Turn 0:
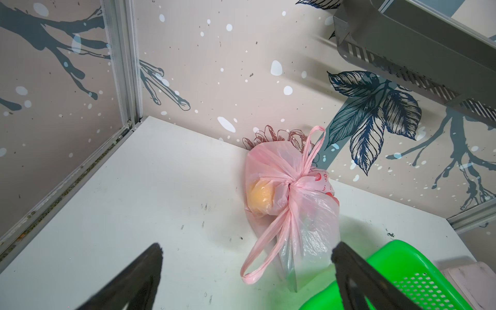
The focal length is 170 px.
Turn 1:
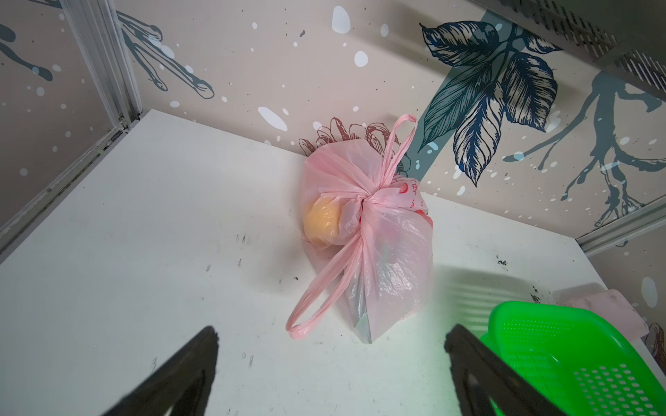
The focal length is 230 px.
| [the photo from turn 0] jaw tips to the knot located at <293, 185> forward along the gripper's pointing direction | 23.5 cm |
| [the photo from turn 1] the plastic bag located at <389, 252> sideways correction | right: 7.7 cm |
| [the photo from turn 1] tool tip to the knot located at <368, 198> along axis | 24.9 cm |
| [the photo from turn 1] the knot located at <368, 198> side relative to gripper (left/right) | right |
